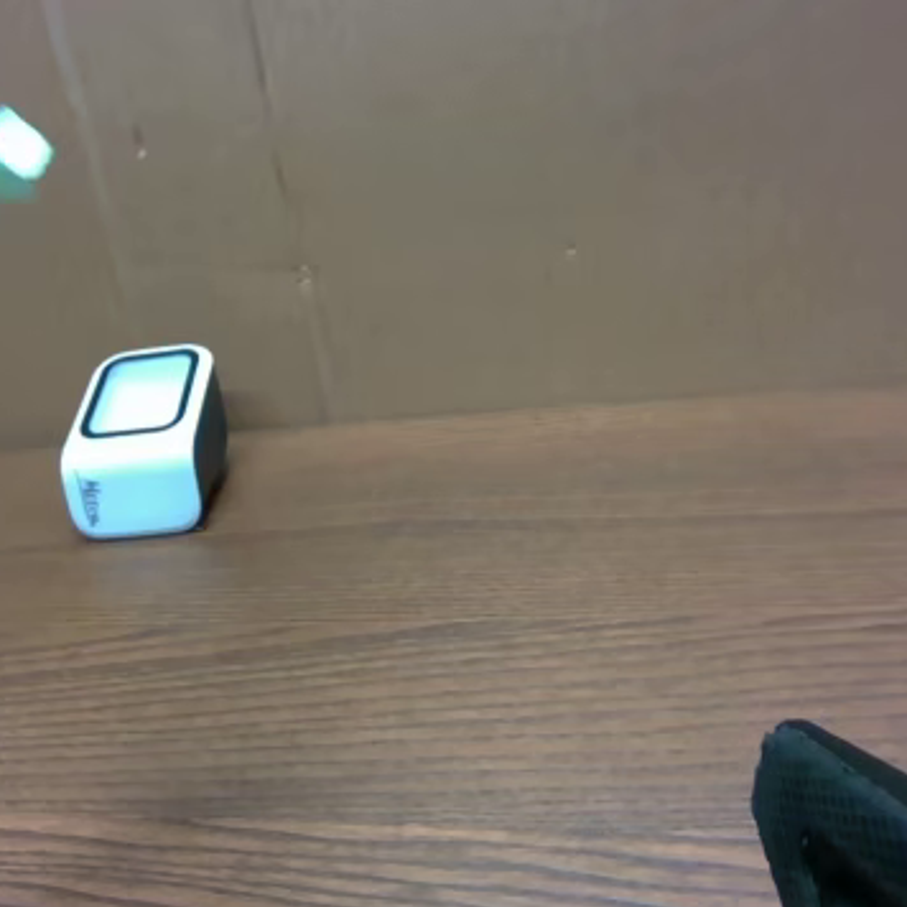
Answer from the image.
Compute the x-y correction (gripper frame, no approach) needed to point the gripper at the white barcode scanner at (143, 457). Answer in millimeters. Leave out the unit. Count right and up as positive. -139, -140
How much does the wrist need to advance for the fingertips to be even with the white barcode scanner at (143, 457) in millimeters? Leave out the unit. 388
